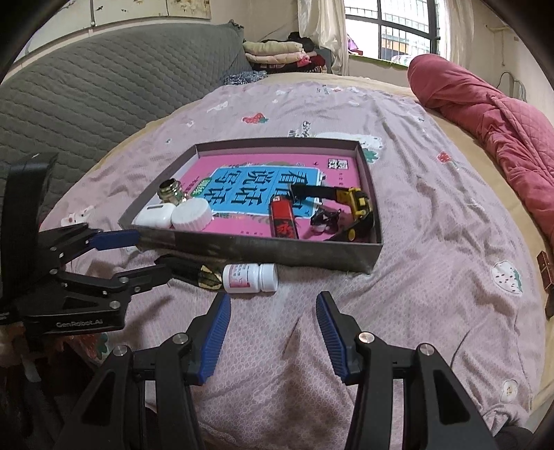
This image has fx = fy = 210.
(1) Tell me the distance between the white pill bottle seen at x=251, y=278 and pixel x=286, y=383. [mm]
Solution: about 92 millimetres
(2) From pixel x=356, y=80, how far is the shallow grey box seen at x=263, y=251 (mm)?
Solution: about 1537 millimetres
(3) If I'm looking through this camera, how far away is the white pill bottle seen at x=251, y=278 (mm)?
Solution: about 180 millimetres
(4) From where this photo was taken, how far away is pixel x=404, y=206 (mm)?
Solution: about 236 millimetres
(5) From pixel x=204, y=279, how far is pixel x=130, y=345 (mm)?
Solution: about 105 millimetres
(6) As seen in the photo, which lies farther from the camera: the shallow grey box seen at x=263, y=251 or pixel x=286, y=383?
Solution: the shallow grey box seen at x=263, y=251
